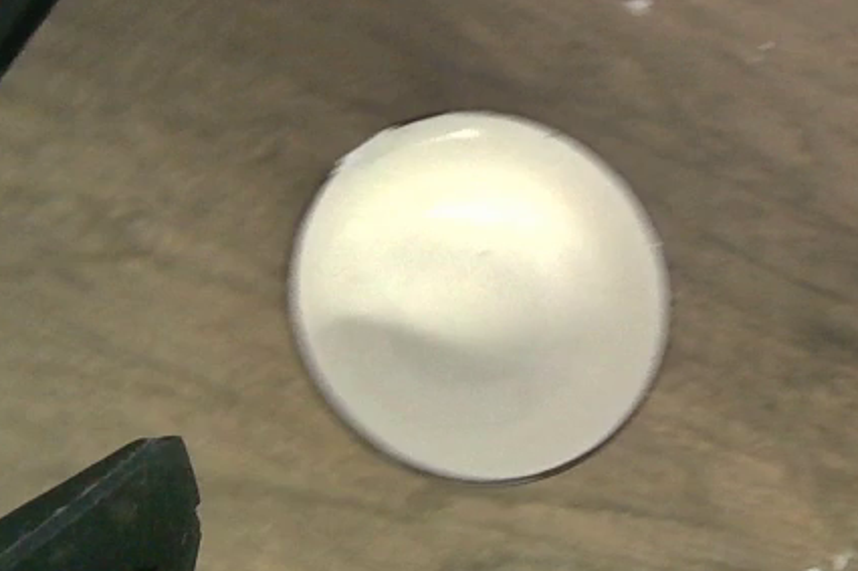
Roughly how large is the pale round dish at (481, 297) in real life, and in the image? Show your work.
Actual size ≈ 11.3 cm
Opposite edges: (289, 297), (669, 297)
Size in pixels = 669 − 289 = 380 px
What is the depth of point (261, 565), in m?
0.25
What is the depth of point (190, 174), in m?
0.29
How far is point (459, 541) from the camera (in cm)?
26.5
